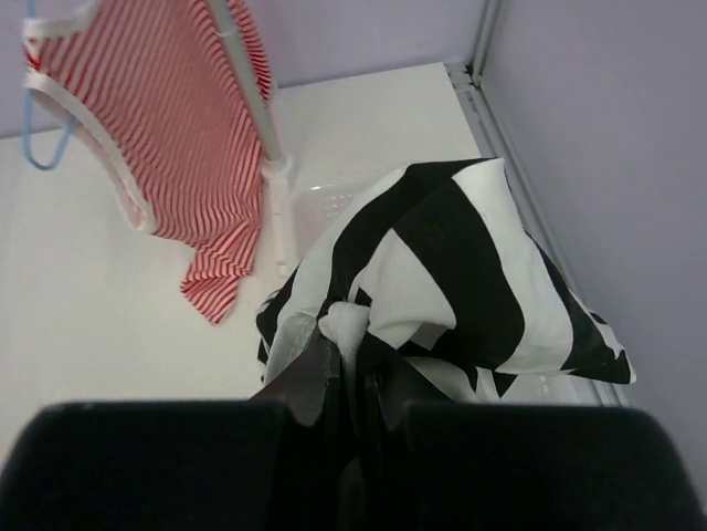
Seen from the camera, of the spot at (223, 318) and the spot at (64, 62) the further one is the spot at (223, 318).
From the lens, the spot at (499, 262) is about 16 cm away.
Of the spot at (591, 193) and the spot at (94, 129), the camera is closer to the spot at (94, 129).
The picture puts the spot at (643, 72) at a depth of 44 cm.
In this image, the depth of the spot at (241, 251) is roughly 59 cm.
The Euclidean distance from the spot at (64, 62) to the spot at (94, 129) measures 6 cm.
